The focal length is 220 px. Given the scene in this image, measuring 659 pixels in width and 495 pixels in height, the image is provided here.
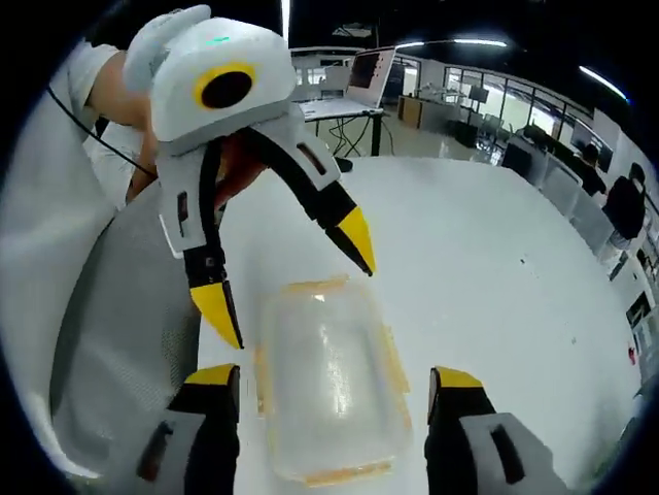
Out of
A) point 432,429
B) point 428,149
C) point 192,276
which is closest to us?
point 432,429

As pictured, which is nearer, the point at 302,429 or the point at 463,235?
the point at 302,429

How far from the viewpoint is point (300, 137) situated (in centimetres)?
11.6

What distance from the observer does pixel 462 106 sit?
3.418 metres

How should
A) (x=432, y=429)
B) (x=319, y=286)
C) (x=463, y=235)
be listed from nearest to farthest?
(x=432, y=429)
(x=319, y=286)
(x=463, y=235)

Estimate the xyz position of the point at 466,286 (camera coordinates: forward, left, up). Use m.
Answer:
(0.291, -0.213, -0.036)

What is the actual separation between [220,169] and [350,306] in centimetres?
21.8

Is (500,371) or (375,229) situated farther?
(375,229)

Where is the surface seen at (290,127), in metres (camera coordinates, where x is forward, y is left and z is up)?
(0.112, 0.025, 0.083)

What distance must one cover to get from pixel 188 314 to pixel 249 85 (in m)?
0.317

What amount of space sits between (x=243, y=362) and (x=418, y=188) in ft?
1.688

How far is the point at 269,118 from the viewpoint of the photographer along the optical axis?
0.104 metres

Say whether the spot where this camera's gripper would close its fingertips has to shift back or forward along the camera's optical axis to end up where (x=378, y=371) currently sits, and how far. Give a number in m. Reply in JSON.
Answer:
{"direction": "forward", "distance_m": 0.090}

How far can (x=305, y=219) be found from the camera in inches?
15.85

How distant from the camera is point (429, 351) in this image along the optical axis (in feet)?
0.754

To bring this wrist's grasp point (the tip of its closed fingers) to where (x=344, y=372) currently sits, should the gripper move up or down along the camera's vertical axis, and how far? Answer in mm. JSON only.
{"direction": "down", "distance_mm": 66}

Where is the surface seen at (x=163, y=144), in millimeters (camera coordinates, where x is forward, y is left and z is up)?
(78, 91, 64)

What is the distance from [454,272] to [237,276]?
344 mm

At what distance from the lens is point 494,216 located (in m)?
0.422

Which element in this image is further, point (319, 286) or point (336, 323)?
point (319, 286)

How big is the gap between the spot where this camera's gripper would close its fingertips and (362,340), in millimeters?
126

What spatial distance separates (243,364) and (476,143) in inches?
215.82

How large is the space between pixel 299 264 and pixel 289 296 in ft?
0.191

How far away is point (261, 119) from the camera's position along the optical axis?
10.0 cm

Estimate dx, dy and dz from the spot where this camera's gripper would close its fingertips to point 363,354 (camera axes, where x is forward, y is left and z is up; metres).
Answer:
(0.105, -0.027, -0.050)

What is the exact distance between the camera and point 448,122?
3.649 meters

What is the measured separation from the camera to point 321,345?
242 millimetres
